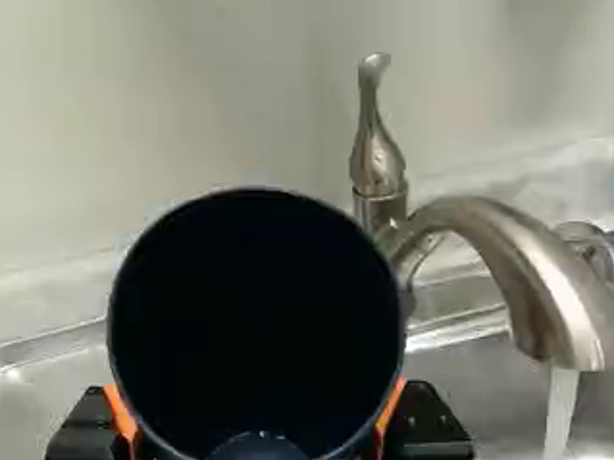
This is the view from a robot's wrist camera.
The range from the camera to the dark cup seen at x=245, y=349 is 0.169 metres.
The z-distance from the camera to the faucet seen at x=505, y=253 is 0.257 metres.
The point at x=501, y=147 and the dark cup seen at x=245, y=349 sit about 0.465 metres from each other.
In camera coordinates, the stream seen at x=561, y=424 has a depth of 0.263 metres.
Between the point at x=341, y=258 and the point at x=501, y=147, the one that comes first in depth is the point at x=341, y=258.
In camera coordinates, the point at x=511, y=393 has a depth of 0.515 metres.
